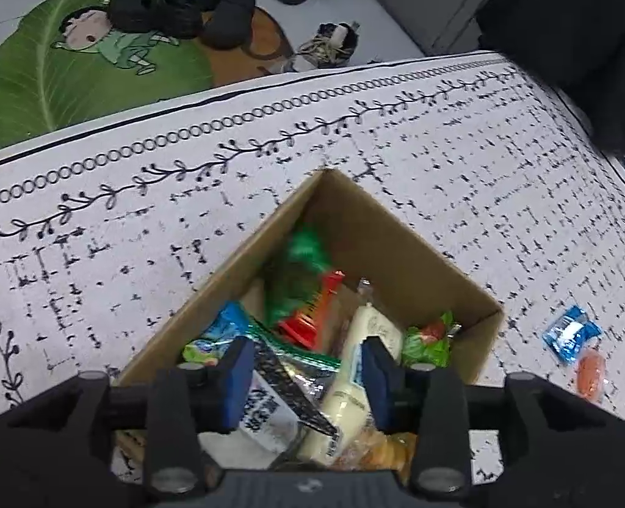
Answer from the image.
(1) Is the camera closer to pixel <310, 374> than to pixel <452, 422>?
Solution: No
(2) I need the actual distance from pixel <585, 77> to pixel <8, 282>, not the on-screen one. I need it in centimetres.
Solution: Roughly 72.3 cm
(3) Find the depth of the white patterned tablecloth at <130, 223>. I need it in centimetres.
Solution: Roughly 32.1 cm
